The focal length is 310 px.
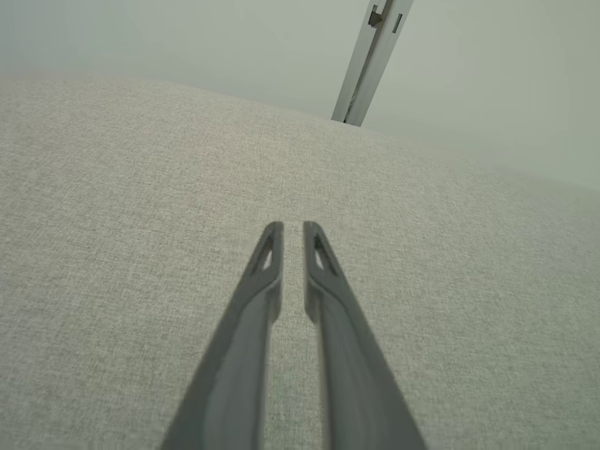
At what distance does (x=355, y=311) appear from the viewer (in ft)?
0.24

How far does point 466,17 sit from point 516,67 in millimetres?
170

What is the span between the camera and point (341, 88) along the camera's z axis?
68.3cm

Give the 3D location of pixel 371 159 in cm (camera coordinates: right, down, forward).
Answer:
(8.1, -7.5, 34.6)

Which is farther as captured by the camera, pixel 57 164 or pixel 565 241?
pixel 565 241

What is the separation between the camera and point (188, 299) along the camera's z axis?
17.0 cm

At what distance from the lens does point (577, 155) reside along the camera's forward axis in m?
0.82

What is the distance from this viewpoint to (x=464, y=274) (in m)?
0.24

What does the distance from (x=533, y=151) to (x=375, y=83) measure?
474 mm

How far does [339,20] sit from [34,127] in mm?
570

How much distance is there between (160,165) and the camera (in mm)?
242

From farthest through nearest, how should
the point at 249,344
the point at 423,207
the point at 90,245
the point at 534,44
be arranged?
the point at 534,44, the point at 423,207, the point at 90,245, the point at 249,344

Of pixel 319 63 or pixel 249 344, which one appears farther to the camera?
pixel 319 63

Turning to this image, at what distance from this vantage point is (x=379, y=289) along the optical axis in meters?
0.21

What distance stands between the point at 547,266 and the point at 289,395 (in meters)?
0.26

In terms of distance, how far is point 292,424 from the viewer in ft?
0.48

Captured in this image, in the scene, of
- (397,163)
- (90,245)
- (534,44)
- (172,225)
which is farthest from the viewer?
(534,44)

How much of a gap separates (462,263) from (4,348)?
29.4 centimetres

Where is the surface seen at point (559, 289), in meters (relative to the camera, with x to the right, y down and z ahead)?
(0.217, 0.054, 0.259)

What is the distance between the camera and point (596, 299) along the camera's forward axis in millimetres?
264

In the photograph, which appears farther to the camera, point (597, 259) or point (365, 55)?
point (365, 55)

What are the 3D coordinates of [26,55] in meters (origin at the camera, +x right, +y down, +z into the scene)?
(-0.591, -0.367, 0.588)

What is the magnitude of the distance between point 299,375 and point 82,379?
0.339 feet
